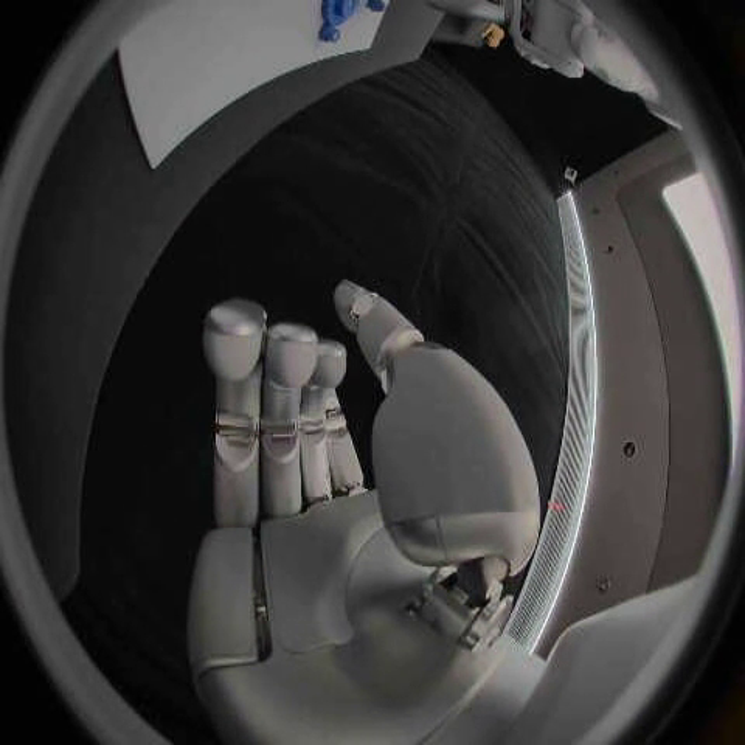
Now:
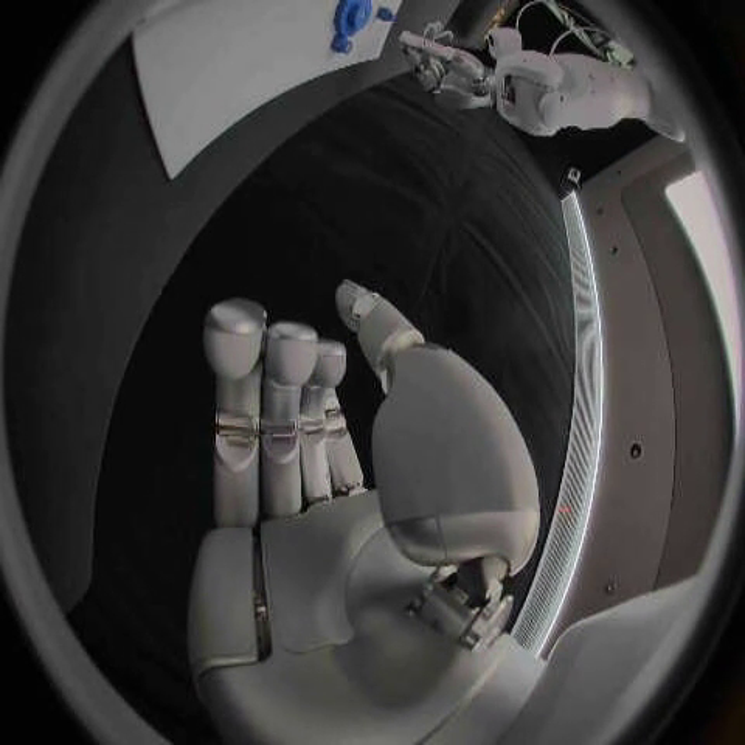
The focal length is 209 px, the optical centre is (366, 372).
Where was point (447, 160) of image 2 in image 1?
[443, 157]
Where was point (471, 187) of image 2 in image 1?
[466, 184]
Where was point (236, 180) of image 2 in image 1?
[222, 169]
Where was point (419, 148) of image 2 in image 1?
[415, 144]
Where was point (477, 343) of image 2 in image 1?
[472, 341]
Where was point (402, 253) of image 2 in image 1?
[396, 249]
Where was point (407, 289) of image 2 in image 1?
[401, 285]
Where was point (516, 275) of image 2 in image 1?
[511, 273]
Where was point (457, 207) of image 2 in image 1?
[452, 203]
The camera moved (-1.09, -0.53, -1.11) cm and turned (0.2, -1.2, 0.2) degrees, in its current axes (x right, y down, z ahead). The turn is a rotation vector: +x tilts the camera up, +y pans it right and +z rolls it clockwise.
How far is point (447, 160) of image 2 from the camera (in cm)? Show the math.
Same point in image 1: (443, 157)
Lens distortion: too large to triangulate
Estimated depth ~ 83.0 cm
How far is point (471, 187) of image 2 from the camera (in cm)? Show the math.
Same point in image 1: (466, 184)
Lens distortion: too large to triangulate
Estimated depth ~ 88.5 cm
